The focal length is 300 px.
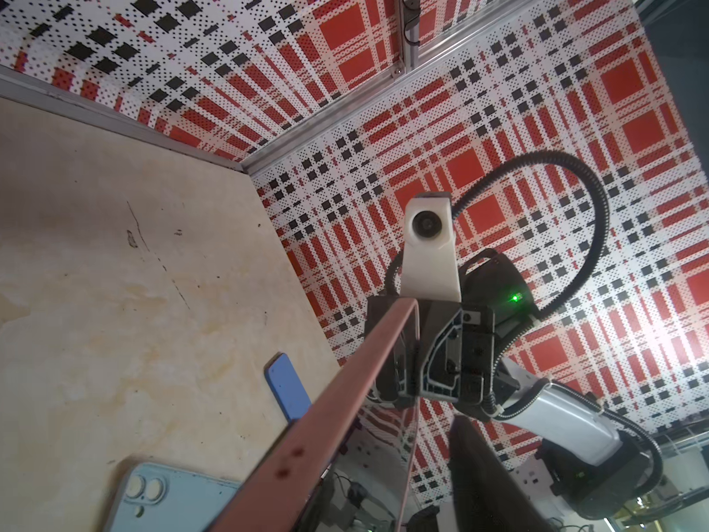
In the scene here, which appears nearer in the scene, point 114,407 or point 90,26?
point 114,407

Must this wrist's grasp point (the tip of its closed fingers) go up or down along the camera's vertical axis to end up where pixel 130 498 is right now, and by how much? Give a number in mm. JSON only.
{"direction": "down", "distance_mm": 132}

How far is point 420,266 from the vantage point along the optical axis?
225 mm

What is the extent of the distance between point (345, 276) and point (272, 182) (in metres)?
0.295

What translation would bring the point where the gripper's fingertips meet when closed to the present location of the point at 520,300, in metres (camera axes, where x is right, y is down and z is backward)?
(0.151, -0.019, -0.177)

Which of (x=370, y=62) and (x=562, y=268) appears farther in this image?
(x=562, y=268)

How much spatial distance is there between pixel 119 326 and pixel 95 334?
0.076 ft

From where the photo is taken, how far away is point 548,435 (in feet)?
1.103

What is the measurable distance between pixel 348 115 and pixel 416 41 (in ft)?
0.741

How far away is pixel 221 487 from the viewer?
341 mm

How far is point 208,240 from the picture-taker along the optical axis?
502 millimetres

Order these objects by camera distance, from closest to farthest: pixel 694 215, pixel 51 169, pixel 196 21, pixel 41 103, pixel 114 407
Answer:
pixel 114 407 < pixel 51 169 < pixel 41 103 < pixel 196 21 < pixel 694 215

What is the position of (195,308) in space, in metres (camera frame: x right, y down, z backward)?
(-0.209, 0.053, -0.419)

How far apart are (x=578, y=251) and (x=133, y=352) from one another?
32.59 inches

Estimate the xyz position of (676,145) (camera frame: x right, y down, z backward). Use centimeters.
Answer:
(70.3, -24.6, -59.4)

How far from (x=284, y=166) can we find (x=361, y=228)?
24.7cm

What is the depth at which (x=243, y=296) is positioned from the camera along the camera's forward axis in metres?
0.521

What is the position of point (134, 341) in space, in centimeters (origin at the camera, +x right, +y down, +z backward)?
(-22.4, 7.3, -32.9)

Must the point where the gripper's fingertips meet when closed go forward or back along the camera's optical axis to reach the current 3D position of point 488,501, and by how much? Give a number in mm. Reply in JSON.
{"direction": "back", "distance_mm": 32}

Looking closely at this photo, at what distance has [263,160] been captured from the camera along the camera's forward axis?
2.487ft

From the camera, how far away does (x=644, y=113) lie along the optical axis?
0.601 meters

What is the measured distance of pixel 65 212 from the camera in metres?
0.325

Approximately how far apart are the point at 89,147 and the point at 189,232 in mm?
141

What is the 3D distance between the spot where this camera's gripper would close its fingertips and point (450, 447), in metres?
0.025

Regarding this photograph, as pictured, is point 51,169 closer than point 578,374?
Yes

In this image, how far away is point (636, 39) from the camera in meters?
0.592

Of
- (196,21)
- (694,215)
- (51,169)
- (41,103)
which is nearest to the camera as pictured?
(51,169)
